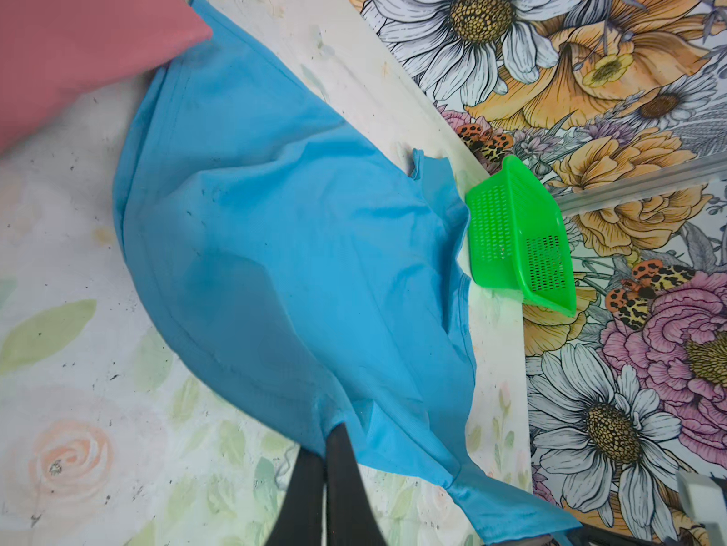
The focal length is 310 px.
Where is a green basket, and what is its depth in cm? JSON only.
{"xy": [508, 228], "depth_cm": 53.9}
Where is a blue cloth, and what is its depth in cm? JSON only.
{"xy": [290, 249], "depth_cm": 31.5}
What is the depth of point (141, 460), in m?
0.217
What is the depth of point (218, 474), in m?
0.248
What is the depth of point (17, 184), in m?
0.198
